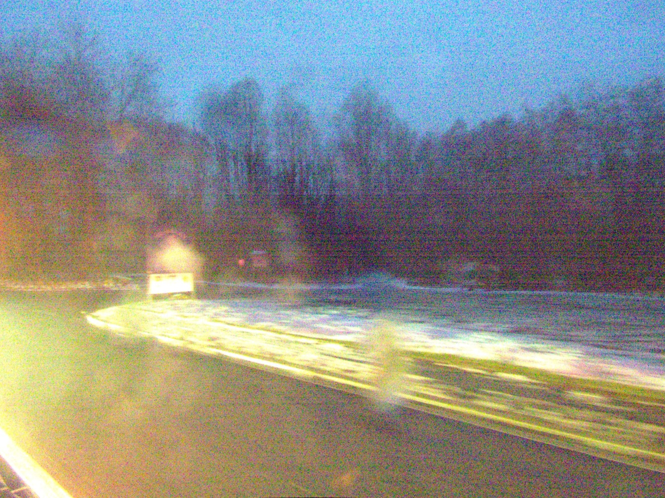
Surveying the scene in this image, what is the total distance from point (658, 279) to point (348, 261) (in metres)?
20.1

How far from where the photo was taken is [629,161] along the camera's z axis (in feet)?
110

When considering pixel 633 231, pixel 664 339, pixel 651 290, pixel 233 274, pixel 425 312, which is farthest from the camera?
pixel 633 231

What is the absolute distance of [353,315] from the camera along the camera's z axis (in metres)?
12.0

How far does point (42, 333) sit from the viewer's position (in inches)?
324

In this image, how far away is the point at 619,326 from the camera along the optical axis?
10605mm

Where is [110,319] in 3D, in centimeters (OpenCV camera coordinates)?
(-540, 168, 988)

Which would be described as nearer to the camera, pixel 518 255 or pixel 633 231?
pixel 633 231

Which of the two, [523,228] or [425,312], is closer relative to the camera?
[425,312]

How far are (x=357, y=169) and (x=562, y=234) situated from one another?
21318 mm

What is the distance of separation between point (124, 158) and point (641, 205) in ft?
133

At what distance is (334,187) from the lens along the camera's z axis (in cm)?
5918

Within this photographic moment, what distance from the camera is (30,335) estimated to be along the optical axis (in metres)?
7.92

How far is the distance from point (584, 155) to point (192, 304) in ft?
117

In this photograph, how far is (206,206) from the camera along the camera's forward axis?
61.6m

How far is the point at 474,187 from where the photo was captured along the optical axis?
4695cm

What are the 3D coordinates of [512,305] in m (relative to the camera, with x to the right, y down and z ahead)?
(7.04, 2.16, 16.66)

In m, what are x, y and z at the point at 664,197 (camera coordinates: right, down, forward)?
(30.75, -4.66, 39.92)

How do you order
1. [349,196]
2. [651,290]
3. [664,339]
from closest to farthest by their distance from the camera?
[664,339]
[651,290]
[349,196]

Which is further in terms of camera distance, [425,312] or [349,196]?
[349,196]

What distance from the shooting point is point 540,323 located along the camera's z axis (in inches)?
436

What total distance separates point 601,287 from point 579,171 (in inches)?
422

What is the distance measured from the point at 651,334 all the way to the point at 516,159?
3006cm
